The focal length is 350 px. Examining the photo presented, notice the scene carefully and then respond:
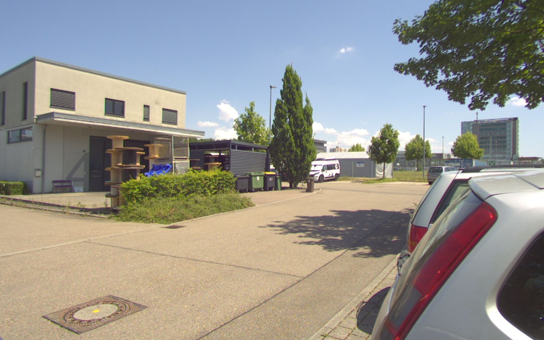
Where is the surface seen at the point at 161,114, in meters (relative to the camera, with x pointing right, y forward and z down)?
(-9.97, 31.89, -4.88)

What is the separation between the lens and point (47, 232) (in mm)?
9234

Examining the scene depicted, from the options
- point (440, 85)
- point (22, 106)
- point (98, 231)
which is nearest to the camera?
point (98, 231)

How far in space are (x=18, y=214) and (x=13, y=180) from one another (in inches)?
575

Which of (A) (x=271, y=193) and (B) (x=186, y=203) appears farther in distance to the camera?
(A) (x=271, y=193)

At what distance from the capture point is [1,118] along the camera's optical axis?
94.9 feet

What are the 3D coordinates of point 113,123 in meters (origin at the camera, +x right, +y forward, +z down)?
(-11.35, 25.34, -3.24)

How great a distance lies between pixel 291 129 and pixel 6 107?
22.3 m

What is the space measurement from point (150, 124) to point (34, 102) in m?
8.89

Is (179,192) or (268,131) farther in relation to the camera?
(268,131)

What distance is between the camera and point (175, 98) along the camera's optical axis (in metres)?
33.0

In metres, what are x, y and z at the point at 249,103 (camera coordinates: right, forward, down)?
(-2.11, 34.11, -6.20)

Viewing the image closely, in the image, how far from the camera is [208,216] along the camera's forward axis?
11988 mm

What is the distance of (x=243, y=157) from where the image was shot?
2479cm

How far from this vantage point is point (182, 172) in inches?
572

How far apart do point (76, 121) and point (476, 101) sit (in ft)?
75.6

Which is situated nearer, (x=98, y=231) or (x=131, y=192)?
(x=98, y=231)

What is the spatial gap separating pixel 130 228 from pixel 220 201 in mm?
4109

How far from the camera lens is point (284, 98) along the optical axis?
88.3ft

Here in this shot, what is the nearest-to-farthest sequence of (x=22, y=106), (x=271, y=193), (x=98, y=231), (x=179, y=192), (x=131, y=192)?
(x=98, y=231) < (x=131, y=192) < (x=179, y=192) < (x=271, y=193) < (x=22, y=106)

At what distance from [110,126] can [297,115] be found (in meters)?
13.4

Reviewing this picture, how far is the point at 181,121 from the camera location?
3359cm

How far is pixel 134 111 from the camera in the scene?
2985 cm
